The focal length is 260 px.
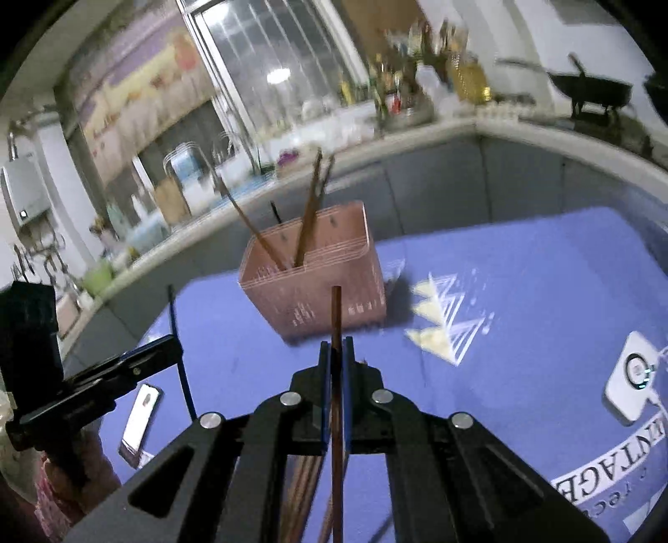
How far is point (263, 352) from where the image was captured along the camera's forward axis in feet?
1.115

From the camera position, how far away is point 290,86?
1.108 meters

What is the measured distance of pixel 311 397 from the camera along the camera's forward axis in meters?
0.080

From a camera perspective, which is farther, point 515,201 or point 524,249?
point 515,201

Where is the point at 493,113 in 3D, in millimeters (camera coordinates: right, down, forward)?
(561, -619, 637)

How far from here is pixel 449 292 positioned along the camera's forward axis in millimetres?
301

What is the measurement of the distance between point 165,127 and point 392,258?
4.956 ft

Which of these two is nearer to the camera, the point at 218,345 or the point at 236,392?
the point at 236,392

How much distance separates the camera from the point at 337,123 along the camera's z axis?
1076 millimetres

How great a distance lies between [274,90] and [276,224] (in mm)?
947

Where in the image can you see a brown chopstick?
(336,309)

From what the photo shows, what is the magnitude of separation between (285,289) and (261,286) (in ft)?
0.100

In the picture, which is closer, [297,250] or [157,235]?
[297,250]

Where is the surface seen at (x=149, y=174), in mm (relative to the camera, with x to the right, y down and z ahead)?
(-1181, -703, 1190)

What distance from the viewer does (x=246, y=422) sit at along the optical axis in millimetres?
69

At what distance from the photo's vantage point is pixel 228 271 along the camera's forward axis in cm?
91.6

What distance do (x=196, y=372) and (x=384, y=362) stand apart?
29.8cm

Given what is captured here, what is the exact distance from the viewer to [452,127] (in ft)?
2.180
